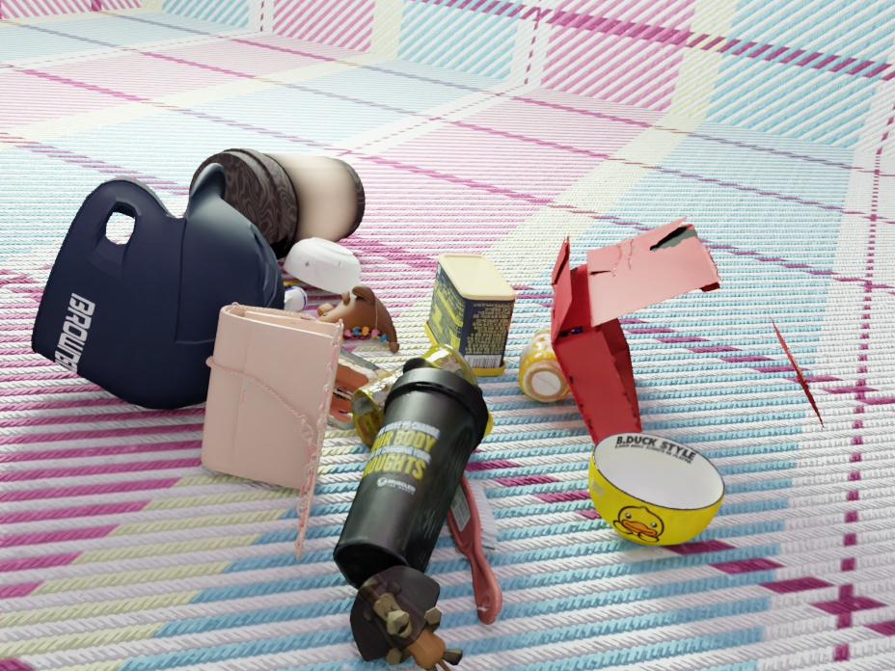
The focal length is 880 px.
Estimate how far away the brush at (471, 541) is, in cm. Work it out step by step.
Opposite edges: (456, 491), (493, 622)
Physical size across the line of sight ≈ 11.5 cm
Size in the image = √((493 − 456)² + (622 − 491)²) = 136 px
Distance = focal length × physical size ÷ size in the image = 880 × 11.5 ÷ 136 = 74.4 cm
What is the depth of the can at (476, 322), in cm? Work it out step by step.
Opposite edges: (476, 254), (476, 375)
Physical size across the line of sight ≈ 14.7 cm
Size in the image = 375 − 254 = 121 px
Distance = focal length × physical size ÷ size in the image = 880 × 14.7 ÷ 121 = 106.9 cm
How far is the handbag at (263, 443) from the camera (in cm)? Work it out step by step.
Opposite edges: (341, 325), (297, 557)
Physical size across the line of sight ≈ 20.2 cm
Size in the image = √((341 − 297)² + (557 − 325)²) = 236 px
Distance = focal length × physical size ÷ size in the image = 880 × 20.2 ÷ 236 = 75.3 cm
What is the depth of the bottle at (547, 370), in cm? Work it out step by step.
Opposite edges: (535, 333), (559, 400)
Physical size across the line of sight ≈ 8.3 cm
Size in the image = √((559 − 535)² + (400 − 333)²) = 71 px
Distance = focal length × physical size ÷ size in the image = 880 × 8.3 ÷ 71 = 102.9 cm
